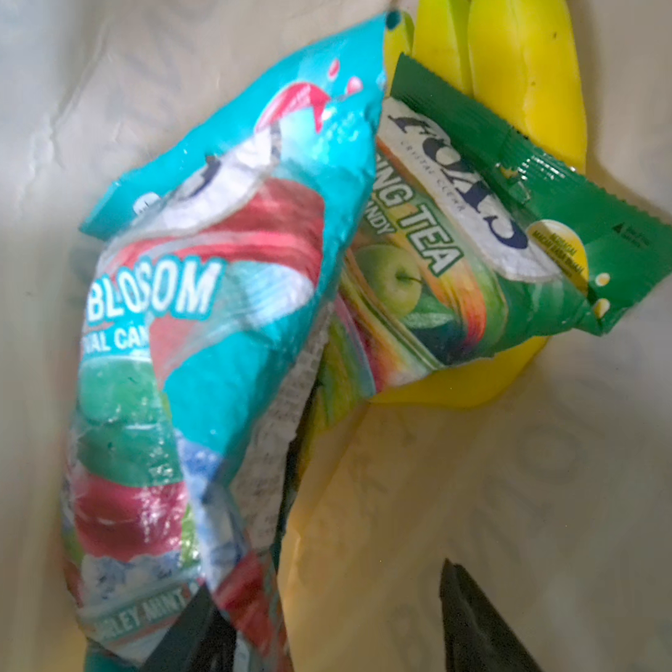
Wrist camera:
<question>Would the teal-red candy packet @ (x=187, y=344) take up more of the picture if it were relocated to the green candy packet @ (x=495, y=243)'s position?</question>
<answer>No</answer>
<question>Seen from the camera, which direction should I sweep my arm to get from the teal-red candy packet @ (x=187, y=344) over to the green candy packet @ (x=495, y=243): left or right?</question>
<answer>Right</answer>
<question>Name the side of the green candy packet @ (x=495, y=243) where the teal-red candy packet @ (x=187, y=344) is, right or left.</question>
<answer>Left</answer>
